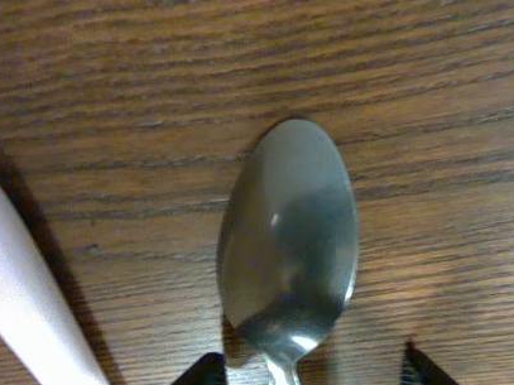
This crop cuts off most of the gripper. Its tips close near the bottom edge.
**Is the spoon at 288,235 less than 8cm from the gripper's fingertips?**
yes

